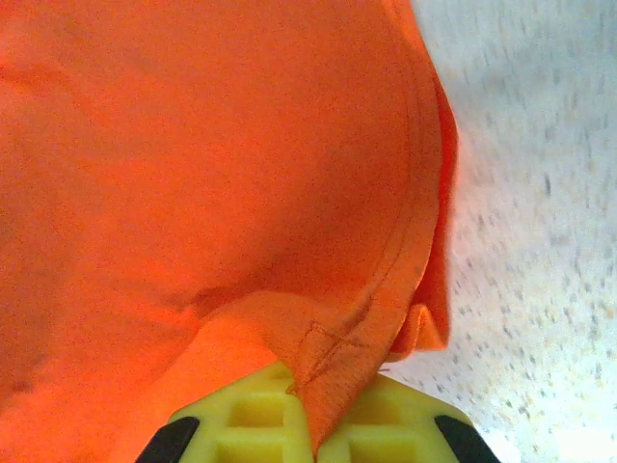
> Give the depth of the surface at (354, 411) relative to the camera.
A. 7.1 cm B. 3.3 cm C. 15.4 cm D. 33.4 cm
A
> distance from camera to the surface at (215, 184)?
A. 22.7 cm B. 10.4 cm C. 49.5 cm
A
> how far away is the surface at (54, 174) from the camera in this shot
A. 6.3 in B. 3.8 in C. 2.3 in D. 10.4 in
D
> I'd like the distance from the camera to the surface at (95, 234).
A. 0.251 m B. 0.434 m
A
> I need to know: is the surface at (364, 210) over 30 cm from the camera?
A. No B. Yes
A
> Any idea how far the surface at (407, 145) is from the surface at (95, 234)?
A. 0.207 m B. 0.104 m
A
